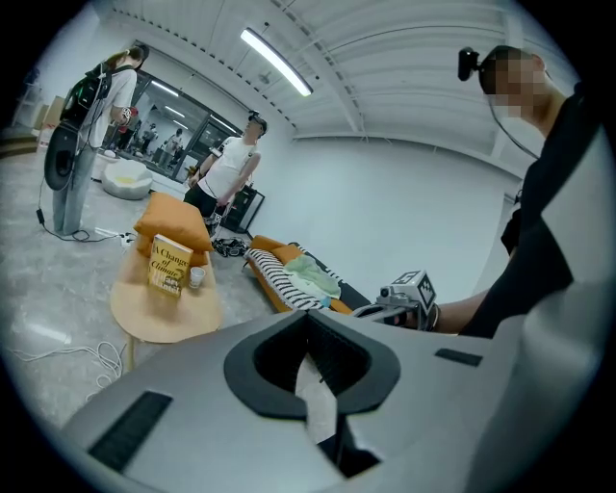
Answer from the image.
<question>The surface at (338,306) and the surface at (265,198): distance? A rough figure will do. Say it as you would aloud.</question>
<answer>two hundred seventy-two centimetres</answer>
<question>distance camera the surface at (305,139)
A rough figure will do. Say it as you would aloud.</question>
<answer>two hundred ninety-one centimetres</answer>
<question>Not the pixel distance, the real one: how far is the surface at (317,291) from the surface at (305,139)? A rough figure will do. Say it as you would aloud.</question>
<answer>three hundred twenty-two centimetres</answer>
